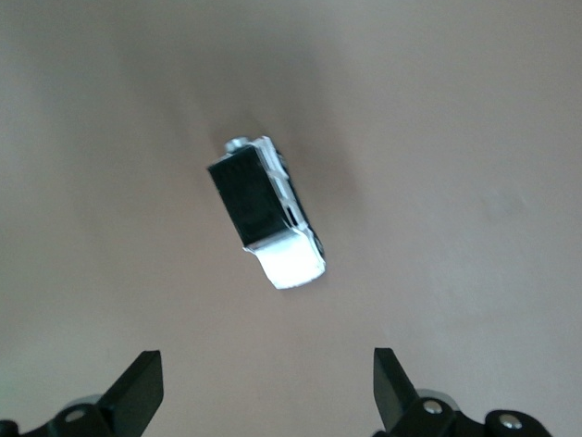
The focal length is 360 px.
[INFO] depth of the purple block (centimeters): Not in the image
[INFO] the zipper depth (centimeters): No zipper in this image
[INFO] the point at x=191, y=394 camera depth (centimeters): 38.0
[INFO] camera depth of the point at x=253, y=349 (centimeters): 35.4
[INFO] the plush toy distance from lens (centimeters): Not in frame
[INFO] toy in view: Yes
